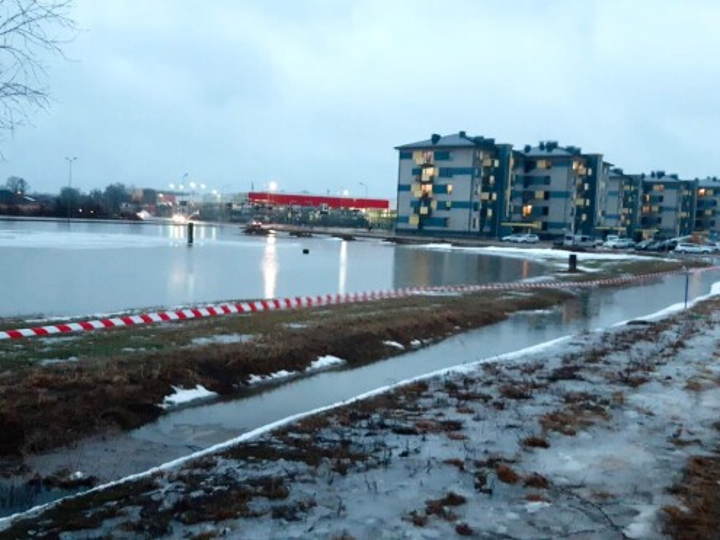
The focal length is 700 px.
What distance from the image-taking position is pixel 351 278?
128 ft

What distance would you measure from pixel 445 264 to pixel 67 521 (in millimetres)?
49474

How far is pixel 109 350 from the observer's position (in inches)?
589

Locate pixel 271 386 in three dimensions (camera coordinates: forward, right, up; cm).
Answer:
(1446, -184, -241)

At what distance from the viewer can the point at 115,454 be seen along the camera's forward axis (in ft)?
31.7

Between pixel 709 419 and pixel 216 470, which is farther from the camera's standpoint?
pixel 709 419

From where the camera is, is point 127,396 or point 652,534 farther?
point 127,396

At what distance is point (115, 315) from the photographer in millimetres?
20357

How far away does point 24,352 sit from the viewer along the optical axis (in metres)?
14.2

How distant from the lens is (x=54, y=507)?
718 centimetres

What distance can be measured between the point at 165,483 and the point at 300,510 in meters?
1.77

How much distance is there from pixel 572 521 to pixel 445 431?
3280mm

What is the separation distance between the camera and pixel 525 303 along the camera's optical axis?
3039 centimetres

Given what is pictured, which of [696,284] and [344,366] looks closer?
[344,366]

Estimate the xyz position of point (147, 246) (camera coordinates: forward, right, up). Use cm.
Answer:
(6025, -1841, 201)

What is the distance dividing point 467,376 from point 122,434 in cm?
690

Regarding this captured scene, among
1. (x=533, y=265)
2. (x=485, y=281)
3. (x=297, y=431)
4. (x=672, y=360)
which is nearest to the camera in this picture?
(x=297, y=431)

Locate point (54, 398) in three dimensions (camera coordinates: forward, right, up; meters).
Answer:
(11.20, -4.94, -2.07)

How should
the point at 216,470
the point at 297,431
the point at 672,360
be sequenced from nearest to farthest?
the point at 216,470
the point at 297,431
the point at 672,360

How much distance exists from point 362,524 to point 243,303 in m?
17.1

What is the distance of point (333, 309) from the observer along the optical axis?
23.7m

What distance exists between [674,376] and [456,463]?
7.66 metres

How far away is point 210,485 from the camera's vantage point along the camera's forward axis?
25.7 feet
